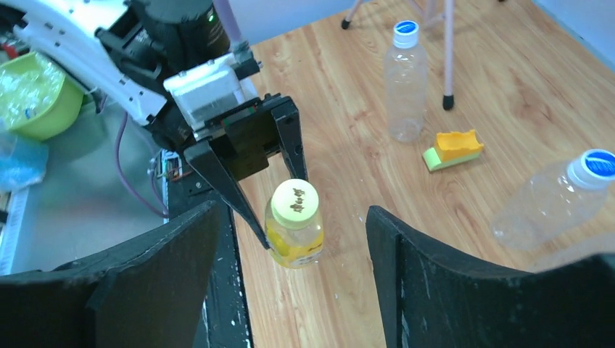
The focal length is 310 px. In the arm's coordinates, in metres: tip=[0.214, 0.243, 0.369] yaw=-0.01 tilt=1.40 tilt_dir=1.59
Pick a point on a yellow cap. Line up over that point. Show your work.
Yellow cap: pixel (295, 195)
Where the gripper would land: (346, 303)
Gap right in the picture ≈ -0.007 m
Gap up in the picture ≈ 0.027 m
Picture right, in the arm's axes = (cos(yaw), sin(yaw)) = (cos(-0.01), sin(-0.01)) = (1.000, -0.010)
Picture up, in the arm's axes = (-sin(yaw), cos(yaw)) = (0.010, 1.000)
Move = gap right * picture right + gap up * picture up = -0.007 * (1.000, -0.010) + 0.027 * (0.010, 1.000) = (-0.007, 0.027) m
Goal = tip + move = (0.214, 0.243) + (-0.007, 0.027) = (0.207, 0.270) m
Distance to move = sqrt((-0.007)^2 + 0.027^2) = 0.028 m
Lined up to begin with (within 0.02 m)? 0.028 >= 0.02, so no
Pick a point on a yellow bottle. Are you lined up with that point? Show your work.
Yellow bottle: pixel (293, 219)
Where the gripper would land: (346, 303)
Gap right in the picture ≈ -0.009 m
Gap up in the picture ≈ 0.013 m
Picture right, in the arm's axes = (cos(yaw), sin(yaw)) = (cos(-0.01), sin(-0.01)) = (1.000, -0.010)
Picture up, in the arm's axes = (-sin(yaw), cos(yaw)) = (0.010, 1.000)
Move = gap right * picture right + gap up * picture up = -0.009 * (1.000, -0.010) + 0.013 * (0.010, 1.000) = (-0.009, 0.013) m
Goal = tip + move = (0.214, 0.243) + (-0.009, 0.013) = (0.205, 0.256) m
Distance to move = sqrt((-0.009)^2 + 0.013^2) = 0.016 m
Lined up (within 0.02 m)? 0.016 < 0.02, so yes
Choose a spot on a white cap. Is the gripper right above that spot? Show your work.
White cap: pixel (590, 170)
Where the gripper would land: (346, 303)
Gap right in the picture ≈ 0.230 m
Gap up in the picture ≈ 0.074 m
Picture right, in the arm's axes = (cos(yaw), sin(yaw)) = (cos(-0.01), sin(-0.01)) = (1.000, -0.010)
Picture up, in the arm's axes = (-sin(yaw), cos(yaw)) = (0.010, 1.000)
Move = gap right * picture right + gap up * picture up = 0.230 * (1.000, -0.010) + 0.074 * (0.010, 1.000) = (0.231, 0.072) m
Goal = tip + move = (0.214, 0.243) + (0.231, 0.072) = (0.445, 0.315) m
Distance to move = sqrt(0.231^2 + 0.072^2) = 0.242 m
Lined up (within 0.02 m)? 0.242 >= 0.02, so no
